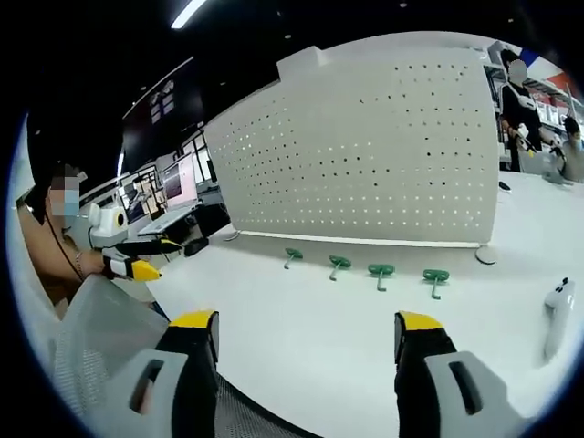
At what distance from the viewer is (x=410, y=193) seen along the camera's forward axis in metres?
0.31

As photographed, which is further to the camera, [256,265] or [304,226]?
[304,226]

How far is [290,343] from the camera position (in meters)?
0.22

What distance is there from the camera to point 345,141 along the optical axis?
1.070 feet

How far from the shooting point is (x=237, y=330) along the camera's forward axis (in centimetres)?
25.0

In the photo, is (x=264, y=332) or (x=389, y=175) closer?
(x=264, y=332)

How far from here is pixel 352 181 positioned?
355mm

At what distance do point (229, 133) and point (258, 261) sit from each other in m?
0.35

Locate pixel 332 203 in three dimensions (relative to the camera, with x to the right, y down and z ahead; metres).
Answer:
(0.063, -0.044, 0.400)

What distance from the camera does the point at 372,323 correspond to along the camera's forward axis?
0.707 feet

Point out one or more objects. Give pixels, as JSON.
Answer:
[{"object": "white controller", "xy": [557, 310]}]

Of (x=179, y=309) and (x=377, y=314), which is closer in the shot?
(x=377, y=314)

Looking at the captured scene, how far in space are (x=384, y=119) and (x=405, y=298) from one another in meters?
0.29

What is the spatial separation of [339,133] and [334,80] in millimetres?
105

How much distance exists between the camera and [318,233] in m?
0.46

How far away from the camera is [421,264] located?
0.942ft

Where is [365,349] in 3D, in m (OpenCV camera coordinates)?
(0.074, 0.146, 0.184)

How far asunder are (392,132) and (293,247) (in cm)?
33.1
